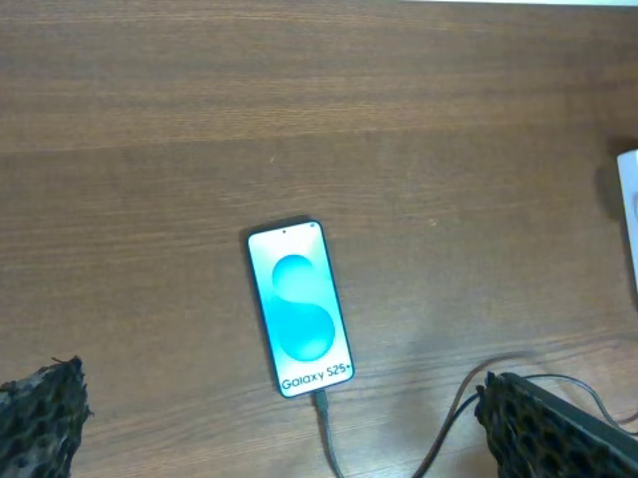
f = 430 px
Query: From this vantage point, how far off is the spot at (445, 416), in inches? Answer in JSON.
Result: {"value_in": 17.9}
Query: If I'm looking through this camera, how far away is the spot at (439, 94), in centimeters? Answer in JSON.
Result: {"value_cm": 48.9}
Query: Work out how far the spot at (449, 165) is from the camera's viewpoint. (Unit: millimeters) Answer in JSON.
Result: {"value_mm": 484}
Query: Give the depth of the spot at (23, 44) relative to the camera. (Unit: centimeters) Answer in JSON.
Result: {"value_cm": 37.0}
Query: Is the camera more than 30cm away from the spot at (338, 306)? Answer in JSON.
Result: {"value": true}
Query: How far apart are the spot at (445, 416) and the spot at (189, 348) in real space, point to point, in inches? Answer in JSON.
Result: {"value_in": 10.7}
